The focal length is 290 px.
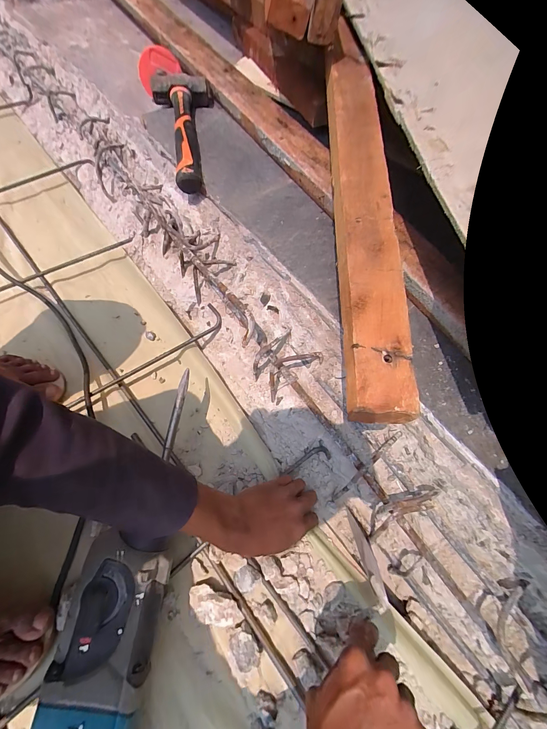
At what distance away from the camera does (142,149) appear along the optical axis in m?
0.541

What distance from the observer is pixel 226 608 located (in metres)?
0.339

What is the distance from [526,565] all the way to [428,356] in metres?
0.239

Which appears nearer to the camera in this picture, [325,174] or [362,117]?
[362,117]

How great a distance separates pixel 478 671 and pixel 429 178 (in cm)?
57.4

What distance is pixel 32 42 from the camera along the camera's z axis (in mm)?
652

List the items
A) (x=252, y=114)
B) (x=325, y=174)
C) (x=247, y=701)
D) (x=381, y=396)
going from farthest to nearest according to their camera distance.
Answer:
(x=252, y=114) → (x=325, y=174) → (x=247, y=701) → (x=381, y=396)

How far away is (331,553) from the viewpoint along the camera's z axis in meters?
0.386

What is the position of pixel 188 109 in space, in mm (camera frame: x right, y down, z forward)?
(-155, -469, 535)

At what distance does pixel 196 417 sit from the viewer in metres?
0.457

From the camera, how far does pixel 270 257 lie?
42.3 centimetres

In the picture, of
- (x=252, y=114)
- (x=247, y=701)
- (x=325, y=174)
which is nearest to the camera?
(x=247, y=701)

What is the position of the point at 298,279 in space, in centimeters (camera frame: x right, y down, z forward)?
(3.5, -11.9, 40.9)

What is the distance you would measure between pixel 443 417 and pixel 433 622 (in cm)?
28.5

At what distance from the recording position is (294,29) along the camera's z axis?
39.8 centimetres

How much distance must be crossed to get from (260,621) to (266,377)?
0.307 m

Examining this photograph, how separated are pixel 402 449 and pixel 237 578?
26.2 cm

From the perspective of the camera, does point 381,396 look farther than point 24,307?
No

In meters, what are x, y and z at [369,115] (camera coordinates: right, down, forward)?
(0.118, -0.305, 0.357)

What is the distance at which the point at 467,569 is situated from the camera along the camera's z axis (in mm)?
350

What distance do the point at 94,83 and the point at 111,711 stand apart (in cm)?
96.3

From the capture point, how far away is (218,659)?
33.3 centimetres
